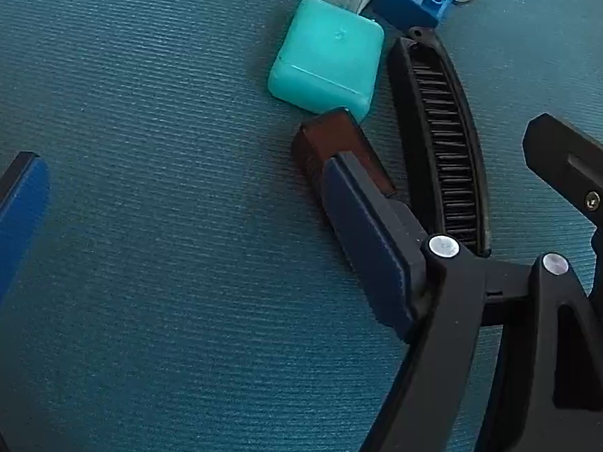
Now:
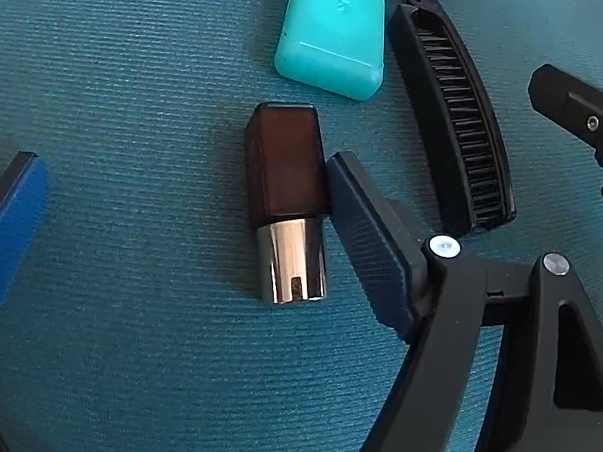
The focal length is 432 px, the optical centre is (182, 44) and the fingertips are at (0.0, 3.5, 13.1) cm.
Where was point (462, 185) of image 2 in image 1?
[438, 217]
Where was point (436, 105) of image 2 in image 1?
[421, 137]
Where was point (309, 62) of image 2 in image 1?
[300, 85]
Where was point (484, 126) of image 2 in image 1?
[470, 162]
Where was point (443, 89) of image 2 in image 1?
[431, 123]
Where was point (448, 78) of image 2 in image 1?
[438, 112]
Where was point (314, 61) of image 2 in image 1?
[305, 84]
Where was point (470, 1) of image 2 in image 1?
[476, 39]
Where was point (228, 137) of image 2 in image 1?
[215, 147]
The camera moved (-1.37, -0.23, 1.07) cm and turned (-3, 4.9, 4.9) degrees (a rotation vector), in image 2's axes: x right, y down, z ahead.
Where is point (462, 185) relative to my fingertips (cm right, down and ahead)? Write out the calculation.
Same point in image 1: (438, 217)
Lens distortion: too large to triangulate
Estimated depth: about 11.2 cm
Right of the camera: about 9.0 cm
Down from the camera: about 4.5 cm
Offset = (right, down, depth) - fingertips = (9.0, 4.5, 11.2) - (0.0, 3.5, 13.1) = (9.0, 1.0, -1.9) cm
If I closed now, would that point be between the fingertips? no
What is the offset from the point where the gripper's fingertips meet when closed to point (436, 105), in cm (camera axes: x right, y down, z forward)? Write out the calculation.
Same point in image 1: (421, 137)
Lens distortion: large, but it has little effect on this depth
With the camera's turn undone = (421, 137) rotated by (3, -4.9, -4.9) degrees = (379, 92)
Shift in x = 379 - 436 = -57 px
Pixels from centre = 379 - 182 = 197 px
Depth = (focal length * move right - pixels from centre * move ahead) / shift = (432 * (-1.37) - 197 * 1.07) / (-57) = (-591.84 - 210.79) / (-57) = -802.63 / (-57) = 14.1 cm
Right of the camera: about 9.6 cm
Down from the camera: about 2.3 cm
Offset = (right, down, depth) - fingertips = (9.6, 2.3, 14.1) - (0.0, 3.5, 13.1) = (9.6, -1.2, 1.0) cm
If I closed now, would that point be between the fingertips? no
